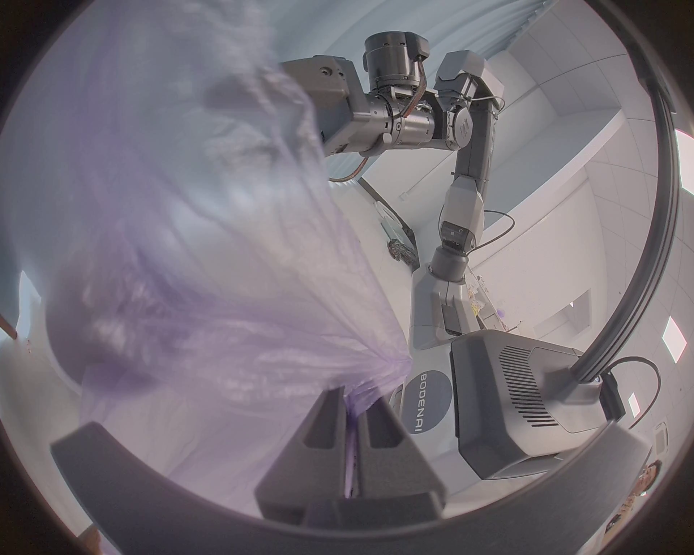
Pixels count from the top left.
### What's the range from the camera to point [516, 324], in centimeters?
~201.4 centimeters

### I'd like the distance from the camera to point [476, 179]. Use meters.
~0.278 meters

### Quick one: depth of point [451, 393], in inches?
~6.1 inches

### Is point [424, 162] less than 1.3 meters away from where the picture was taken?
No

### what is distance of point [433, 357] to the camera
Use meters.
~0.211 meters

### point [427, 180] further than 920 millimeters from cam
Yes

